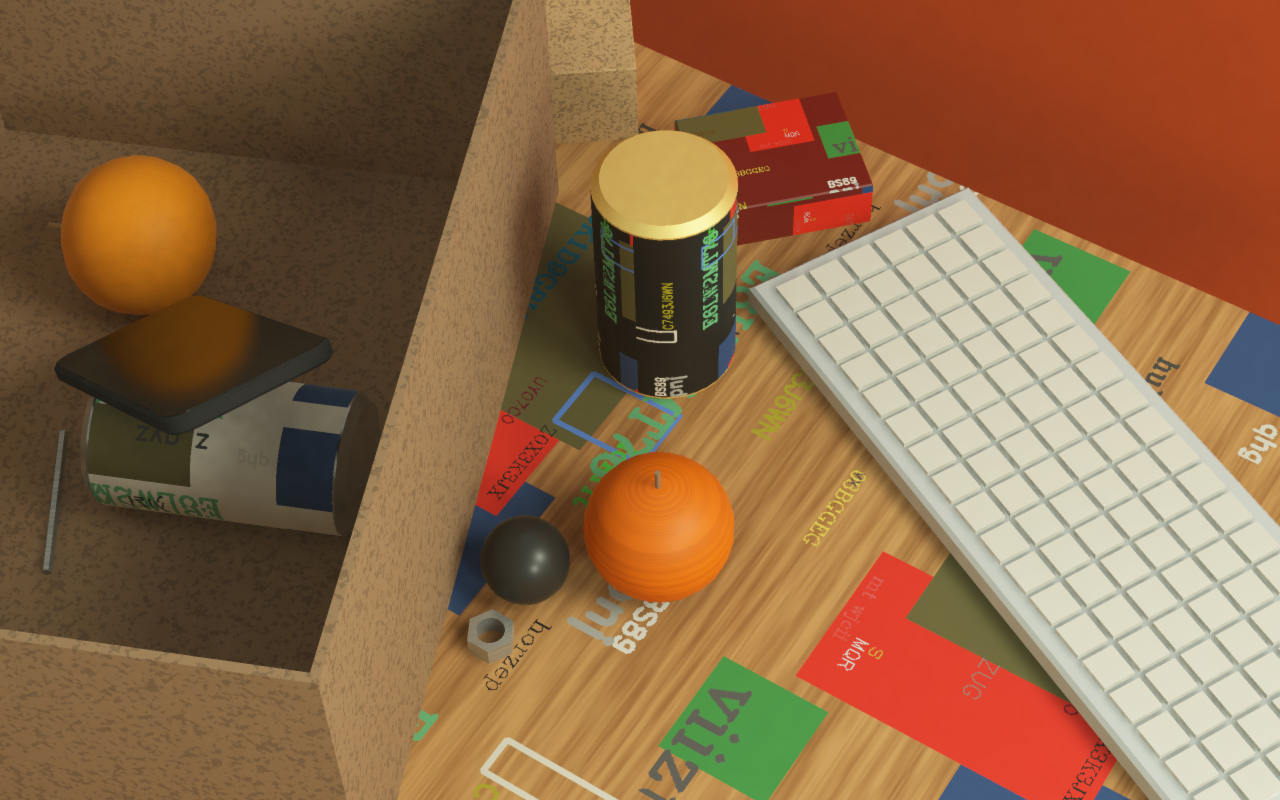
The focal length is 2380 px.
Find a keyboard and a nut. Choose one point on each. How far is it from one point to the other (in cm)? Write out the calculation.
Keyboard: pixel (1056, 488), depth ~ 107.7 cm
Nut: pixel (489, 624), depth ~ 105.3 cm
Offset in the image plane ~ 26.2 cm
Depth offset = 107.7 - 105.3 = 2.4 cm
Distance = sqrt(offset in the image plane**2 + depth offset**2) = sqrt(26.2**2 + 2.4**2) = 26.3 cm
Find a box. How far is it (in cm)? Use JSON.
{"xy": [592, 70], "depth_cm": 120.0}
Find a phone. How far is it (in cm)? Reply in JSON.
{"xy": [192, 363], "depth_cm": 100.4}
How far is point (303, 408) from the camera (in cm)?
104.9
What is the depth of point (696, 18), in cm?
167.4
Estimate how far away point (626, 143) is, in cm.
107.0
